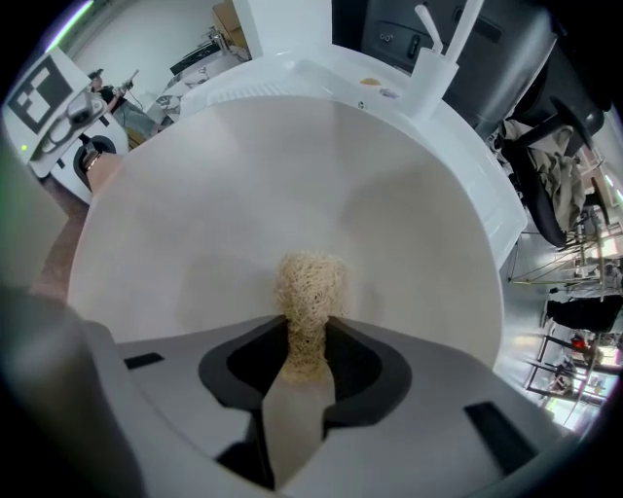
The depth at the scrubber at [310, 285] is 102 millimeters.
By my estimate, the surface at [333, 196] is 136 millimeters from the camera.
The camera is separated from the surface at [312, 192] by 138 millimeters.
The camera sees the surface at [248, 208] at a depth of 140 millimeters.
From the viewpoint of this photo, the surface at [348, 240] is 127 millimeters away.
The distance from the camera to the surface at [240, 248] is 134 millimeters.
Between the scrubber at [310, 285] and the surface at [240, 248], the distance is 79 millimeters.
